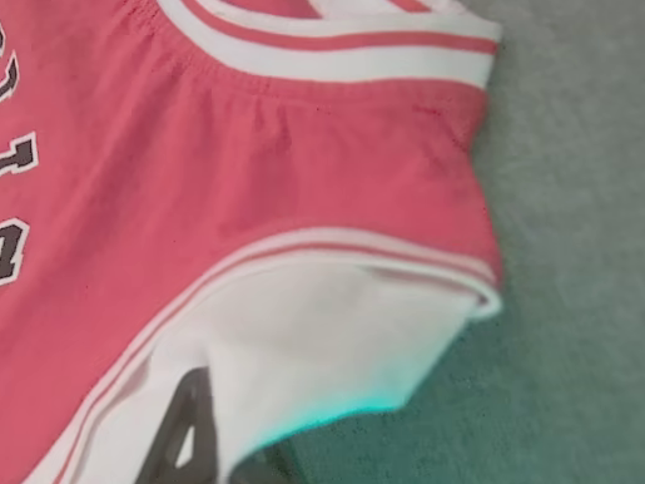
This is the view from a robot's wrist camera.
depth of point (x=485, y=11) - 17.5 cm.
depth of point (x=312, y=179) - 16.9 cm.
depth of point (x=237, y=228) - 16.8 cm.
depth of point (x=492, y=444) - 14.4 cm.
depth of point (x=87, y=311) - 17.7 cm.
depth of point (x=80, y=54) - 21.2 cm.
